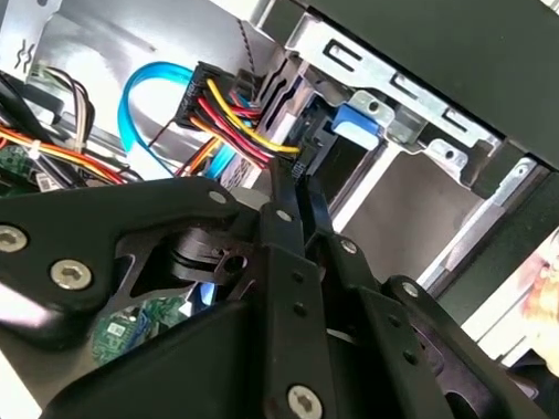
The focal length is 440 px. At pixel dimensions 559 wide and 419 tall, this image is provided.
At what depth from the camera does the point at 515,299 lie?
41.3 cm

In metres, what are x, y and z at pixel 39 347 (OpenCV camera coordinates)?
(-0.038, 0.022, 0.066)

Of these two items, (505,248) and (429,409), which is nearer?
(429,409)

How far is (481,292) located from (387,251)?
3.08 inches

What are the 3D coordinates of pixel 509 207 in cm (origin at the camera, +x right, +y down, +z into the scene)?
(8.5, -0.1, 16.5)

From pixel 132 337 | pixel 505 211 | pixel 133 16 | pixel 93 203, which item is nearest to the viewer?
pixel 93 203

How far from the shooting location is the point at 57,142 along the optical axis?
0.301m

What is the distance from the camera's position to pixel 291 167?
162 mm

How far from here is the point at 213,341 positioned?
7.7 cm

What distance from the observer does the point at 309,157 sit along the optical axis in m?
0.166

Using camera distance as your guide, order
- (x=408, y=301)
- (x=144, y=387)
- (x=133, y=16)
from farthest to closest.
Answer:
(x=133, y=16) → (x=408, y=301) → (x=144, y=387)

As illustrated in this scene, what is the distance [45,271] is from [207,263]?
1.94 inches

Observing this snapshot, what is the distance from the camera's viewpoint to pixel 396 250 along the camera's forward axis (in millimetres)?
243

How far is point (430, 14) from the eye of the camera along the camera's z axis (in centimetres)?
13.0

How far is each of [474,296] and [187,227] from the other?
129 millimetres

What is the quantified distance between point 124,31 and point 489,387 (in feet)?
0.921

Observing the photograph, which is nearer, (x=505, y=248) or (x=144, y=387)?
(x=144, y=387)

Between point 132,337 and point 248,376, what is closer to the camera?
point 248,376

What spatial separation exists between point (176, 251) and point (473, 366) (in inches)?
2.95

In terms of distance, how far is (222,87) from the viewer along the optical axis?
180 millimetres

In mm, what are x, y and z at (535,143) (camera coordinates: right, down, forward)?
(86, -22, 150)

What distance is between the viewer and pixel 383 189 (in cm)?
28.6
